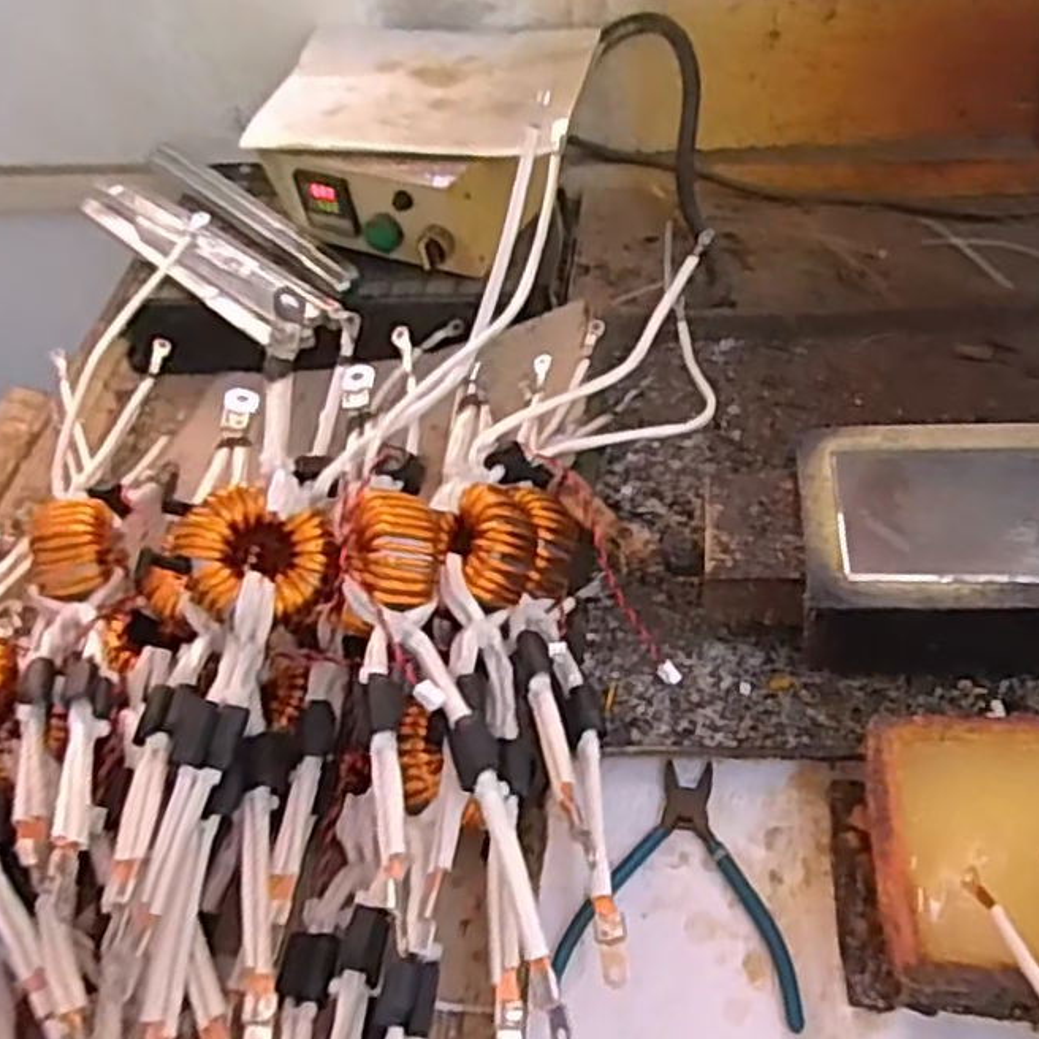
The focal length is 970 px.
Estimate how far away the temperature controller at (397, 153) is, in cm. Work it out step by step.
Endpoints: (248, 121), (566, 121)
True size ~ 26.9 cm
Size in pixels = 566 - 248 = 318 px
Distance = focal length * true size / size in pixels = 970 * 26.9 / 318 = 82.1 cm
